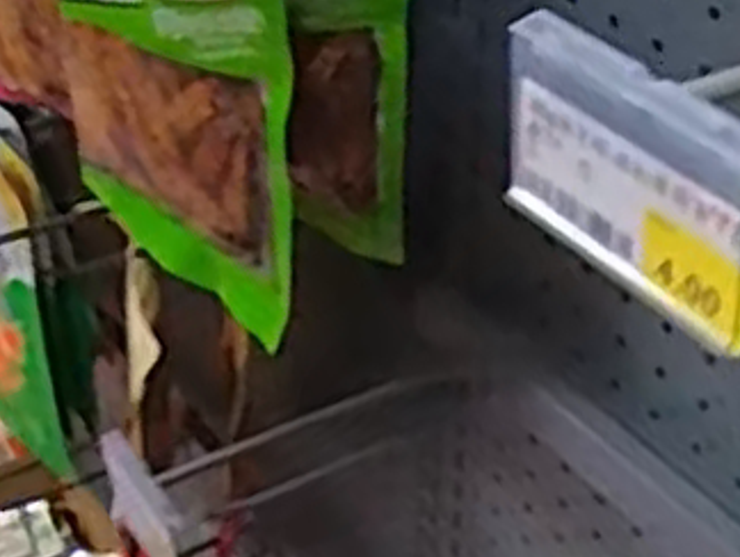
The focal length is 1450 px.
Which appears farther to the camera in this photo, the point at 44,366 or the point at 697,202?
the point at 44,366

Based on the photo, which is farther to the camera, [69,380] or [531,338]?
[69,380]

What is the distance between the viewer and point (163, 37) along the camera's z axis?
598 mm

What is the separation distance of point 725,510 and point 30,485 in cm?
98.2

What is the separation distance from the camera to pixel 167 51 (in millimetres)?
601

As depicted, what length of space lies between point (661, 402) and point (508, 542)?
195 millimetres

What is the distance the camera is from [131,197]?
74.3cm

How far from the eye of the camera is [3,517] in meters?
1.452

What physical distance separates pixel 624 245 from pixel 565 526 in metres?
0.490

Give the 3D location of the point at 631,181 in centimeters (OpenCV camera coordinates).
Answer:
(4.8, -1.8, 26.8)

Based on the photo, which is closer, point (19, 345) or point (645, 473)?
point (645, 473)

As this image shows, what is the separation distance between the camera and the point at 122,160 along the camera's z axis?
714mm

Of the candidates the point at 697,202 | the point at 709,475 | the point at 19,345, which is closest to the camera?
the point at 697,202

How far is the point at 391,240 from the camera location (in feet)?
2.330

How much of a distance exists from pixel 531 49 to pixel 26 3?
479mm

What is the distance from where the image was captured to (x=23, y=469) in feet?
4.827

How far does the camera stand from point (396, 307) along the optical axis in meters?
0.780

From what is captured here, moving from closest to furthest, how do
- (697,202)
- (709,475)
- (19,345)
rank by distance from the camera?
(697,202) → (709,475) → (19,345)

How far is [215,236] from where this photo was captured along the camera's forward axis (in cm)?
65.0

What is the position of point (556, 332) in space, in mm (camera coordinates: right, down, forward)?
(85, 24, 675)

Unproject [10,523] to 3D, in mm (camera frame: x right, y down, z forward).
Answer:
(-361, 246, 1456)

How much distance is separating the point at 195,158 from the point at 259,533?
1.534 feet
